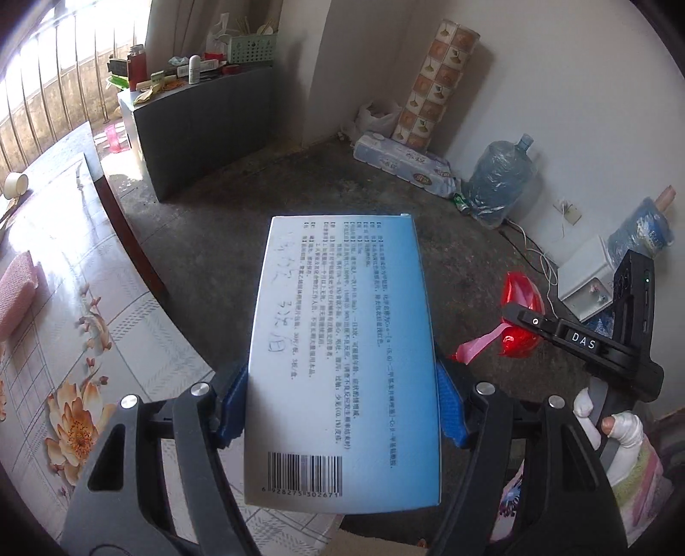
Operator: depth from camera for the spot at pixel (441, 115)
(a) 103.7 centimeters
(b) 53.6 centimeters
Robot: a
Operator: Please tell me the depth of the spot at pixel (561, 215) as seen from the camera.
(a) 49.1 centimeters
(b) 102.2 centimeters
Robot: b
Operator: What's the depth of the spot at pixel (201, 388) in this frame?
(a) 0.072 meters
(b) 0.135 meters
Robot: a
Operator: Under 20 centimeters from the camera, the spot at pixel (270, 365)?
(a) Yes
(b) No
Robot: a
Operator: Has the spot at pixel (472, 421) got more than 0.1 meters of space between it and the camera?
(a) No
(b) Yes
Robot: a
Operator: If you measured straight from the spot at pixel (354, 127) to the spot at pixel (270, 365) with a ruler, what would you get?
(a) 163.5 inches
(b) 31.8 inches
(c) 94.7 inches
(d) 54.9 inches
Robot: d
